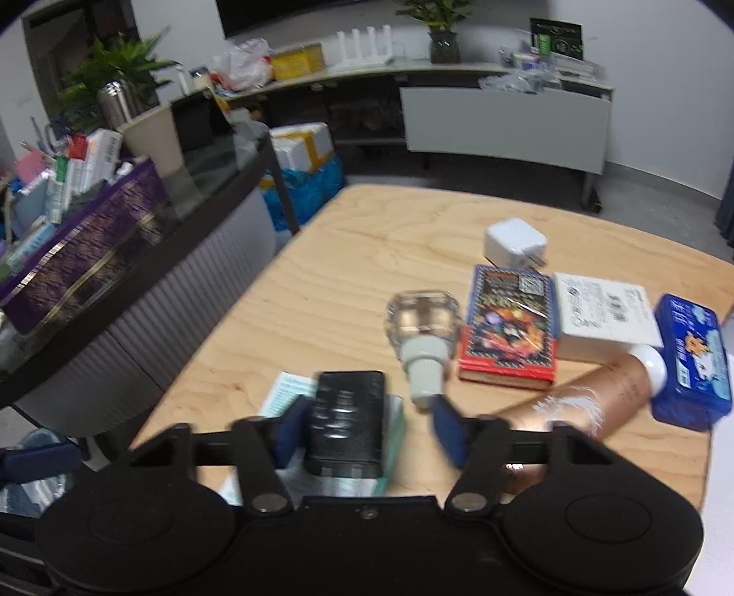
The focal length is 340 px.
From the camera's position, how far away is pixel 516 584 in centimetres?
3.5

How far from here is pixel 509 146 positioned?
83.6 centimetres

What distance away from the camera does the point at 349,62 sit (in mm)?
1059

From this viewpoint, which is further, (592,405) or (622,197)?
(622,197)

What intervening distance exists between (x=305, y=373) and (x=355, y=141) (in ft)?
3.693

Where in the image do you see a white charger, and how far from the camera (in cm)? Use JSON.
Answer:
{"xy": [514, 243], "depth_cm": 23.8}

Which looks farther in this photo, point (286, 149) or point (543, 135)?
point (286, 149)

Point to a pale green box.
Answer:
[285, 399]

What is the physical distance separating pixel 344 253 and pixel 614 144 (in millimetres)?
1441

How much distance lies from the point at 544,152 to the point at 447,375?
0.913 m

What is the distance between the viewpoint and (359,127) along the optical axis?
1126 mm

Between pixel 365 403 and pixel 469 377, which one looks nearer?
pixel 365 403

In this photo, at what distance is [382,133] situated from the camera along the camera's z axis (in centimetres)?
108.8

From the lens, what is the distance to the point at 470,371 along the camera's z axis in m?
0.188

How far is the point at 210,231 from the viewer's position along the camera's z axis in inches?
12.67

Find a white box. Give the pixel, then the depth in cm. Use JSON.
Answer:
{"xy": [601, 312], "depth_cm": 18.4}

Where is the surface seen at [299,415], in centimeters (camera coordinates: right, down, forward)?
(-2.8, 3.8, 13.3)

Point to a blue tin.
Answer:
[693, 362]

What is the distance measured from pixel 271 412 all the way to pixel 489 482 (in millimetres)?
130

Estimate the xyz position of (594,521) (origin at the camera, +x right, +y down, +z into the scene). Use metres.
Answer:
(0.040, 0.035, 0.043)

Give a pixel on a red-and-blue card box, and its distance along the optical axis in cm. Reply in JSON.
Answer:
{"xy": [509, 330], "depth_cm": 19.5}

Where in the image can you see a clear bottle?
(425,330)

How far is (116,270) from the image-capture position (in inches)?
10.09
